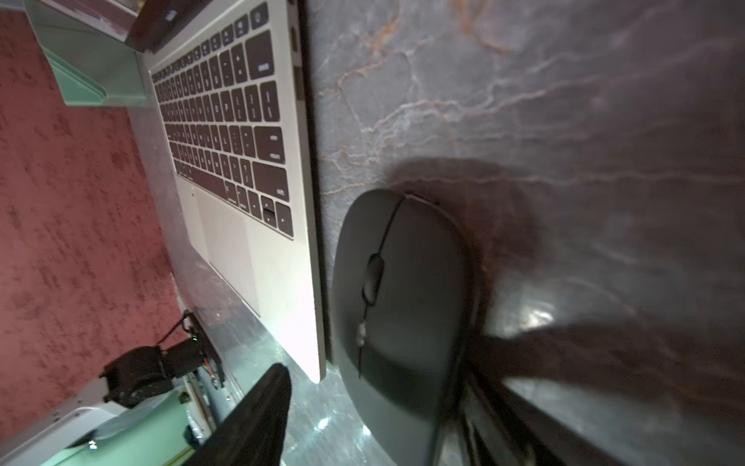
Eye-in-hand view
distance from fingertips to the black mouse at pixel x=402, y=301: 33 millimetres
